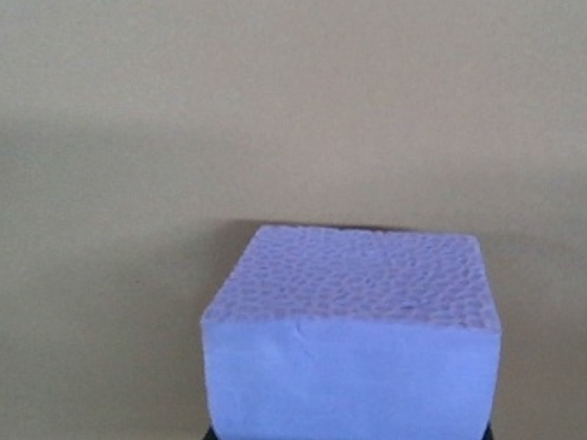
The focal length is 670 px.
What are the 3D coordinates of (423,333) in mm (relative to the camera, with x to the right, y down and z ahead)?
(25, 22, 128)

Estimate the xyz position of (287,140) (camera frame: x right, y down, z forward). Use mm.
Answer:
(-1, -23, 199)

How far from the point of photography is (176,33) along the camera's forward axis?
0.630 ft

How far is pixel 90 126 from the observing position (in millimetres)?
203

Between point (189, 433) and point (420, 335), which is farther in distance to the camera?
point (189, 433)

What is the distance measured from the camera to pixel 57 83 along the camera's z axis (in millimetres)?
200

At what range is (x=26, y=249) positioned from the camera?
0.218 meters

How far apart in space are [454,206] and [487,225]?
0.040ft

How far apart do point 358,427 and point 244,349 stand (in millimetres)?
28

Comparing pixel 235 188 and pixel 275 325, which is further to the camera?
pixel 235 188

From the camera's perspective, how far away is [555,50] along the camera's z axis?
7.24 inches

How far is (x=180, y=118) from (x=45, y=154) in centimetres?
4.1

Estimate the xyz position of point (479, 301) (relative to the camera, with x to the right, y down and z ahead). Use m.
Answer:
(0.040, 0.017, 0.139)

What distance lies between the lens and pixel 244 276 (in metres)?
0.156

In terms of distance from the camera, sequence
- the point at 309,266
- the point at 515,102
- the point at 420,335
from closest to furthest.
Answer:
the point at 420,335 → the point at 309,266 → the point at 515,102

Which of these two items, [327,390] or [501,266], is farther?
[501,266]

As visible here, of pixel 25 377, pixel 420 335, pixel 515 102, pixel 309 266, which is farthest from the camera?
pixel 25 377

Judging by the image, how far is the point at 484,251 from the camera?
0.205 metres

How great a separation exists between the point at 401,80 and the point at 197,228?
0.076m

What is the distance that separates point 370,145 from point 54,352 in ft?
0.403

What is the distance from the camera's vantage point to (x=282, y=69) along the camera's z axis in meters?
0.193

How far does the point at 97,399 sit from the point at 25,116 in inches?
3.75

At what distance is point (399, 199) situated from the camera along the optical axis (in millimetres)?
202
